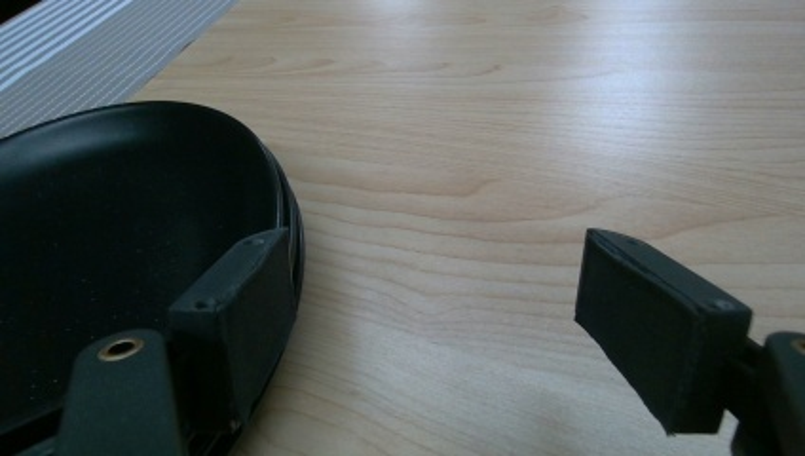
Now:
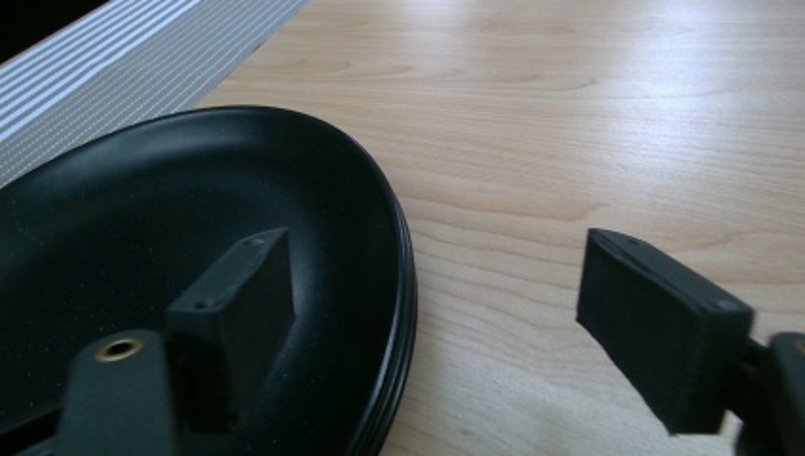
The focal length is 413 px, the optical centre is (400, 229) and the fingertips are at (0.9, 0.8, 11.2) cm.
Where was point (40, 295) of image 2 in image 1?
out of view
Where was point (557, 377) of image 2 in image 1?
[438, 337]
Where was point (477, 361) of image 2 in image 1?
[368, 329]
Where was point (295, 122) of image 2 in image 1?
[201, 116]
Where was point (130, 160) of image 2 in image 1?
[36, 158]
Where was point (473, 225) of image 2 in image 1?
[375, 205]
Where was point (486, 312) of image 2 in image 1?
[380, 284]
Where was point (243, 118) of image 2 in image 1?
[152, 115]
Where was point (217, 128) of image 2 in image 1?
[125, 124]
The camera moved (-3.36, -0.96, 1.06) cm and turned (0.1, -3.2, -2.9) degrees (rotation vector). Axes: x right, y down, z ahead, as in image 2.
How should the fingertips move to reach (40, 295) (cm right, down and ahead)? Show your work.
Match in image 1: out of view, so can't triangulate
Depth: about 18.4 cm
Right of the camera: about -16.2 cm
Down from the camera: about 3.0 cm
Offset = (right, down, depth) - fingertips = (-16.2, 3.0, 18.4) - (0.9, 0.8, 11.2) = (-17.1, 2.2, 7.2) cm
Between the fingers? no
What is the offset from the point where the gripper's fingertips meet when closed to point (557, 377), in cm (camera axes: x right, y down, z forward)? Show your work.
Match in image 1: (438, 337)
Lens distortion: small
Corrected for the turn = (438, 337) rotated by (-0.1, 3.2, 2.9) degrees = (456, 341)
Disparity in x = 456 - 557 = -101 px
Pixels from centre = 456 - 400 = 56 px
Depth = (focal length * move right - pixels from centre * move ahead) / disparity = (413 * (-3.36) - 56 * 1.06) / (-101) = (-1387.68 - 59.36) / (-101) = -1447.04 / (-101) = 14.3 cm
Right of the camera = (x - centre x) * depth / focal length = (557 - 400) * 14.3 / 413 = 5.4 cm
Down from the camera = (y - centre y) * depth / focal length = (377 - 229) * 14.3 / 413 = 5.1 cm
Offset = (right, down, depth) - fingertips = (5.4, 5.1, 14.3) - (0.9, 0.8, 11.2) = (4.5, 4.3, 3.1) cm
Between the fingers? no
